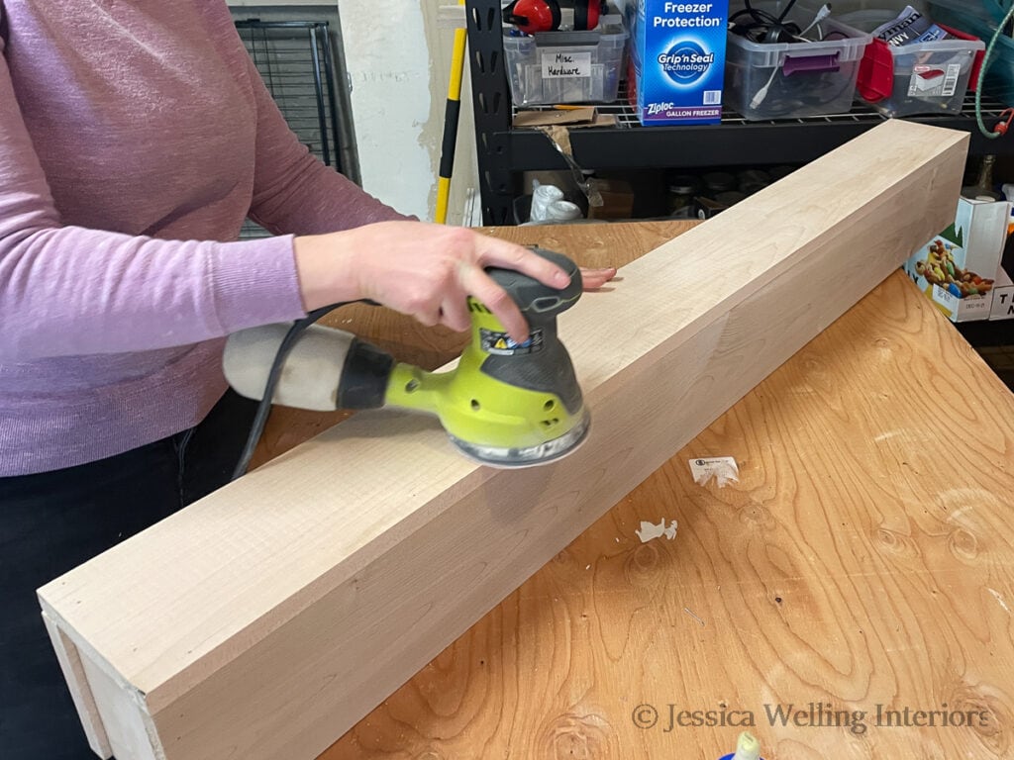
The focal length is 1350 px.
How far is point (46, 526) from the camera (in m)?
1.15
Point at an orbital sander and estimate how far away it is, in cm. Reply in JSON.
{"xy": [463, 397], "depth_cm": 107.8}
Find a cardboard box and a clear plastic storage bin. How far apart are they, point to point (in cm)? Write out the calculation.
Cardboard box: pixel (963, 260), depth ~ 177.0 cm
Clear plastic storage bin: pixel (794, 74), depth ~ 175.0 cm
Gap across the image ~ 33.1 cm
Depth gap = 177.0 - 175.0 = 2.0 cm
Total distance = sqrt(gap across the image**2 + depth gap**2) = sqrt(33.1**2 + 2.0**2) = 33.2 cm
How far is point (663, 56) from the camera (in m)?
1.72
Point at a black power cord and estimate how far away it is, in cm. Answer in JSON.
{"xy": [272, 384], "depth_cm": 109.3}
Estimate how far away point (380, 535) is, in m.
1.02
